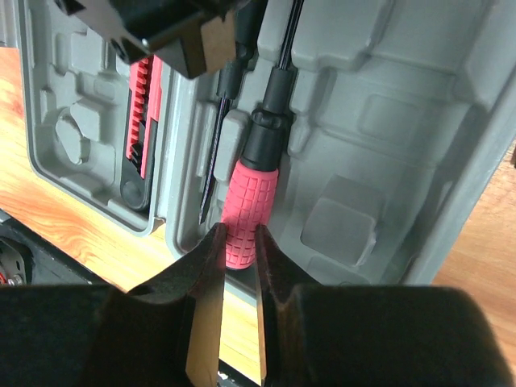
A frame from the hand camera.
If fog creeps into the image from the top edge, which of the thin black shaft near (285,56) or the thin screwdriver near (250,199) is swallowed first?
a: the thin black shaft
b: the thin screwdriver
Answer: a
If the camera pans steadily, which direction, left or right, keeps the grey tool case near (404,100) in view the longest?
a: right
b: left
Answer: a
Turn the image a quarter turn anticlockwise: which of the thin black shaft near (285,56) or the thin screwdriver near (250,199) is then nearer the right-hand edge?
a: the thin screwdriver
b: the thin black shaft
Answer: a
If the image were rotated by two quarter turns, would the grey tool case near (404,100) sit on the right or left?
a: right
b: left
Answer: b
